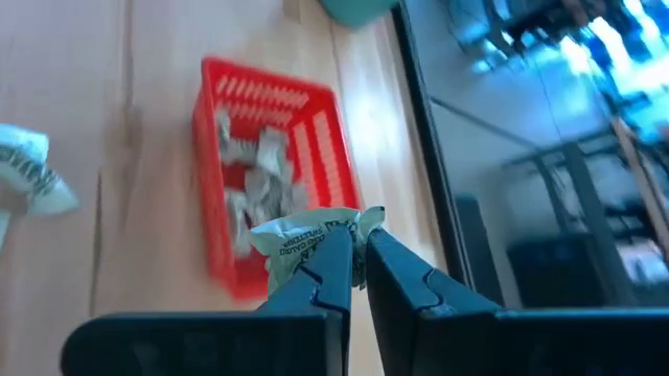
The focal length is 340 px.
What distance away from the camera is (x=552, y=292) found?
2210 millimetres

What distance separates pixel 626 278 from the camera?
2.100 m

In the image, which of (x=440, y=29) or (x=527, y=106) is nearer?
(x=440, y=29)

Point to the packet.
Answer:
[298,234]

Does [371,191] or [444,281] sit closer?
[444,281]

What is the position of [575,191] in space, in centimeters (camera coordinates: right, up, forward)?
(180.7, -3.9, 251.7)

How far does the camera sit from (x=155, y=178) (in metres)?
0.226

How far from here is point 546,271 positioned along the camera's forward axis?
7.410 feet

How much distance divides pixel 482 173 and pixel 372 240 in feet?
8.931

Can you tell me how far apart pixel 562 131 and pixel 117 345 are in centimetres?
384.5

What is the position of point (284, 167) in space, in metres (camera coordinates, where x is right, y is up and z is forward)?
(-0.038, 0.015, 0.271)

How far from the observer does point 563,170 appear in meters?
2.602

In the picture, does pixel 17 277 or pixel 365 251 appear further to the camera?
pixel 17 277

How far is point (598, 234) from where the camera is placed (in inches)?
90.76

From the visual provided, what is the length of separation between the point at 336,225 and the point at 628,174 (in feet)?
10.167

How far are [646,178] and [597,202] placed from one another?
0.306 metres

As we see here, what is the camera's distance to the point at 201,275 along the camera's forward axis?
0.744ft

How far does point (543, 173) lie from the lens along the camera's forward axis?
2.694 metres
